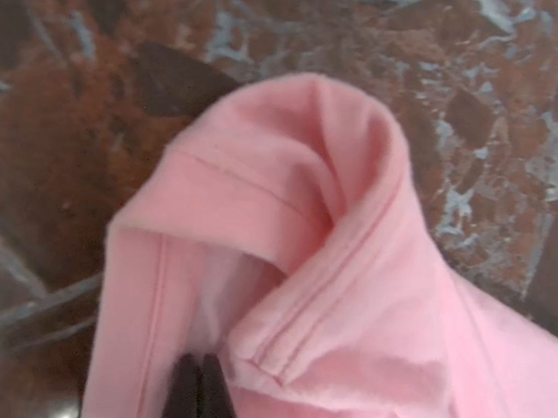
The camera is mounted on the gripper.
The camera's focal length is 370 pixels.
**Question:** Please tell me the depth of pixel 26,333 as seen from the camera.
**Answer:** 7.6 cm

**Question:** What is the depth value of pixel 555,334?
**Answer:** 17.2 cm

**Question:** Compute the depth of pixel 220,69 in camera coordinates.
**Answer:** 8.3 cm

